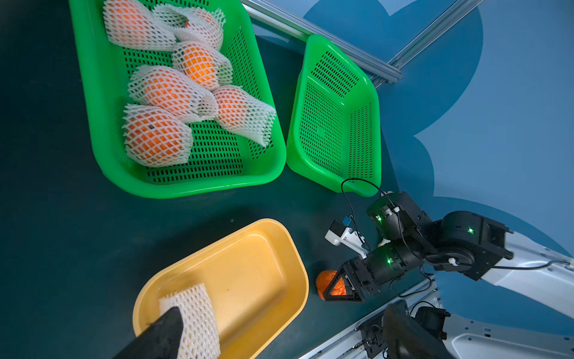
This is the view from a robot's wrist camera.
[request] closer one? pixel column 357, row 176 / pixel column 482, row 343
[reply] Pretty sure it's pixel column 482, row 343.
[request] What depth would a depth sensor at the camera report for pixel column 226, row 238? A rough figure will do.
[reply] Close to 12 inches.
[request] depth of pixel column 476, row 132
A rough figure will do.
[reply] Maybe 23 inches.
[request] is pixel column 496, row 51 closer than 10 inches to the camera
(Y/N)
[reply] N
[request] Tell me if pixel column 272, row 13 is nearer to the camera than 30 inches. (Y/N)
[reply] Y
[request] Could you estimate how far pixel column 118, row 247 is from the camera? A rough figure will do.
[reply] It's about 11 inches away.
